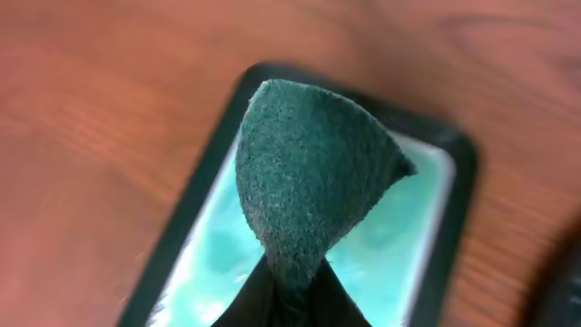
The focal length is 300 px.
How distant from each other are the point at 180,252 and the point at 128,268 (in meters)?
0.047

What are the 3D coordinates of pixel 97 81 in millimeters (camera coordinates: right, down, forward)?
(-184, -78, 276)

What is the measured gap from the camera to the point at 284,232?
0.075 metres

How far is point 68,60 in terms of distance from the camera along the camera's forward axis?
28.3 centimetres

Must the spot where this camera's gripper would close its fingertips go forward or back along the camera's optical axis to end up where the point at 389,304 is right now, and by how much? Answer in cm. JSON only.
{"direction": "forward", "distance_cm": 11.9}

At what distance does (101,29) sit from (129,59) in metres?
0.049

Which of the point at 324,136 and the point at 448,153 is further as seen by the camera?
the point at 448,153

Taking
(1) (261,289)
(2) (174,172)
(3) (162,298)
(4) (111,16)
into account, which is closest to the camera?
(1) (261,289)

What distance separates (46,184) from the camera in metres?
0.253

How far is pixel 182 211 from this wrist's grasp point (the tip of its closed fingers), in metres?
0.163

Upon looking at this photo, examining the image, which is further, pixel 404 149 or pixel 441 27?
pixel 441 27

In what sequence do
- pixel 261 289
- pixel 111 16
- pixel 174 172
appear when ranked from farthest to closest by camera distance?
pixel 111 16 > pixel 174 172 > pixel 261 289

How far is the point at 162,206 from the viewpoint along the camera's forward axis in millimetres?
244

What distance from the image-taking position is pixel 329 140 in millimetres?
83

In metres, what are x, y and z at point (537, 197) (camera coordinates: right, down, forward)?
(0.196, 0.027, 0.233)

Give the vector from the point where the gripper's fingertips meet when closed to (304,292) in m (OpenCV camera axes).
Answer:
(0.004, -0.002, -0.021)

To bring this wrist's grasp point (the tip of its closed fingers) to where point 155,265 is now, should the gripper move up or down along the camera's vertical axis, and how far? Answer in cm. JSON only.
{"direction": "down", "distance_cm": 4.4}

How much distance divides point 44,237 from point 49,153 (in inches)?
2.87

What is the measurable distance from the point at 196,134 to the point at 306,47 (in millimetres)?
129

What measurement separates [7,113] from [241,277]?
26.6cm

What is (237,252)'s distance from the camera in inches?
8.97

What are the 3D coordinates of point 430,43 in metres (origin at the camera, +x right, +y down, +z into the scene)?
(0.127, -0.112, 0.270)

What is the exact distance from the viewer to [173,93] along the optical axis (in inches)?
10.59

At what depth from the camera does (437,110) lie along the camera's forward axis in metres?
0.254

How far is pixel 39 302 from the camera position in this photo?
0.229 metres

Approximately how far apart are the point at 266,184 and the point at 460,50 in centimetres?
27.0
